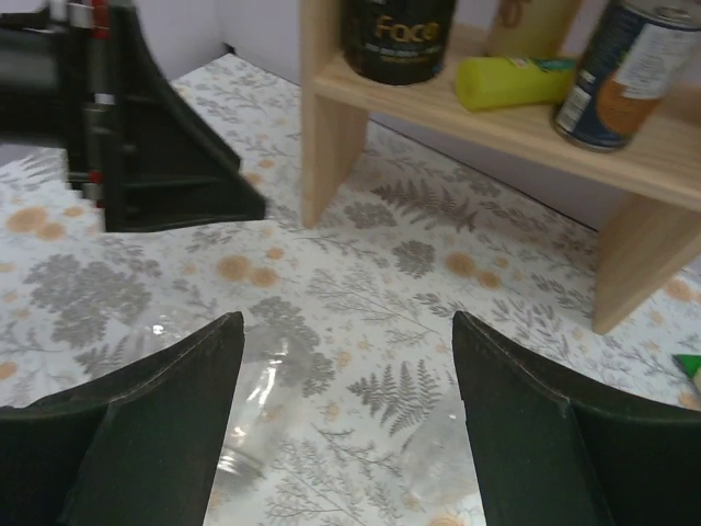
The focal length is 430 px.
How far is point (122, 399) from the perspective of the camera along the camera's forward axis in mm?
75

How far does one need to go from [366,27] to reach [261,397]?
362 mm

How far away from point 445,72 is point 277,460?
410 millimetres

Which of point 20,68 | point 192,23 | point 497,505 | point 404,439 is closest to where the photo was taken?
point 497,505

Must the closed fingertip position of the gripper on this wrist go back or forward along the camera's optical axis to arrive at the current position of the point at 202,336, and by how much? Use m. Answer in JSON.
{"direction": "back", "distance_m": 0.033}

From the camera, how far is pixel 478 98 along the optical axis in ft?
1.245

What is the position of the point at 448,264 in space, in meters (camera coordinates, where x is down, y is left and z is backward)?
(-0.004, -0.127, -0.559)

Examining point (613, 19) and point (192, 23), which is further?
point (192, 23)

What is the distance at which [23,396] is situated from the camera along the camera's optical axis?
0.417 metres

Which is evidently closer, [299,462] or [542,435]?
[542,435]

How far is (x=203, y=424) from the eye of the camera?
109 mm

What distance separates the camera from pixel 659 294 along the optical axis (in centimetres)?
55.7

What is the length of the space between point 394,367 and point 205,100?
564mm

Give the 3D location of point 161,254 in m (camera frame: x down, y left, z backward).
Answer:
(-0.016, 0.235, -0.532)

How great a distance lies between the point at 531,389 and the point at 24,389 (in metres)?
0.501

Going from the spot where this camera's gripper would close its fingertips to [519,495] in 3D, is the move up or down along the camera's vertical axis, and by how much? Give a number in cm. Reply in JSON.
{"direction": "down", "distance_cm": 2.9}

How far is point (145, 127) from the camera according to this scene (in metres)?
0.200

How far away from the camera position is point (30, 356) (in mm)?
440

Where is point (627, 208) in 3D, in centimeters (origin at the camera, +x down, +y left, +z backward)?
(-7.5, -35.3, -54.5)

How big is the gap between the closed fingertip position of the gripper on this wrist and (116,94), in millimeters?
140

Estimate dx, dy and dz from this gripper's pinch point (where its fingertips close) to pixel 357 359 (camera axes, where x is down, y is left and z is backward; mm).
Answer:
(81, -9, -320)

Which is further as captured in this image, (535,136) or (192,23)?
(192,23)

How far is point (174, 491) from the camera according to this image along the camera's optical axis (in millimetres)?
93

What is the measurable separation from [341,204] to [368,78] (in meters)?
0.221

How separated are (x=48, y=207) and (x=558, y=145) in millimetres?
612

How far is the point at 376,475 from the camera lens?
0.401m

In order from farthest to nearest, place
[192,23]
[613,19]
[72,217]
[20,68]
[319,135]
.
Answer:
[192,23] > [72,217] > [319,135] > [613,19] > [20,68]
